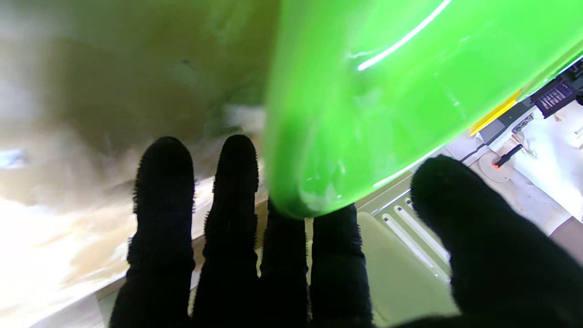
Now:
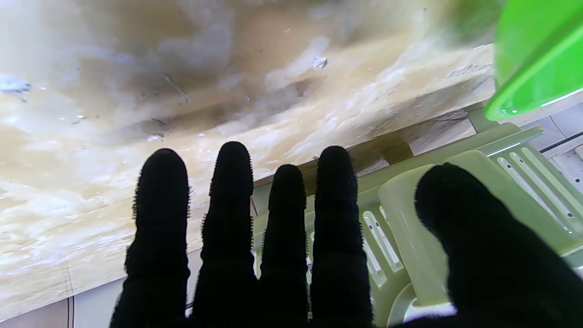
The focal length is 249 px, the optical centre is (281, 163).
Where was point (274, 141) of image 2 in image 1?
[61, 257]
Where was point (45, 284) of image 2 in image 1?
out of view
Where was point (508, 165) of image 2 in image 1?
[407, 213]
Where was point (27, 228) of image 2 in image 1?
out of view
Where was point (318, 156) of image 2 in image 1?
hidden
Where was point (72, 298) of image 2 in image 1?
out of view
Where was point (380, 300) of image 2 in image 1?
out of view
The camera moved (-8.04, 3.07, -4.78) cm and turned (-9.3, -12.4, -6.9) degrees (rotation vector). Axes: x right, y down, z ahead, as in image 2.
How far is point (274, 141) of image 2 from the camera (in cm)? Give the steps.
Same point in image 1: (61, 257)
Lens distortion: small
Corrected for the turn = (61, 257) rotated by (9.3, 12.4, 6.9) degrees = (143, 184)
Disparity in x = 143 - 274 = -131 px
Pixels from centre = 143 - 281 = -138 px
Depth = (focal length * move right - pixels from centre * move ahead) / disparity = (249 * (-8.04) - (-138) * (-4.78)) / (-131) = (-2001.96 - 659.64) / (-131) = -2661.6 / (-131) = 20.3 cm
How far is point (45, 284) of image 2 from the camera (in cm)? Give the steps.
Same point in image 1: out of view, so can't triangulate
Estimated depth ≈ 36.2 cm
